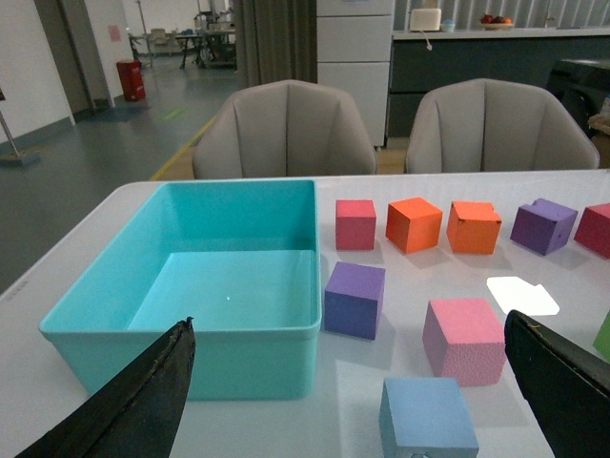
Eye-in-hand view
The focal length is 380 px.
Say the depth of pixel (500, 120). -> About 103.9 cm.
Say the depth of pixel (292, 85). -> About 105.5 cm.
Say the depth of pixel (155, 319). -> About 47.1 cm.
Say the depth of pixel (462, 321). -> About 36.6 cm.
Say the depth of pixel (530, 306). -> About 47.6 cm.
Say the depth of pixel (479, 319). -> About 36.6 cm.
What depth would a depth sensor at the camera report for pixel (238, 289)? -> About 51.8 cm.
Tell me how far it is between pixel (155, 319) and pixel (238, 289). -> About 11.1 cm.
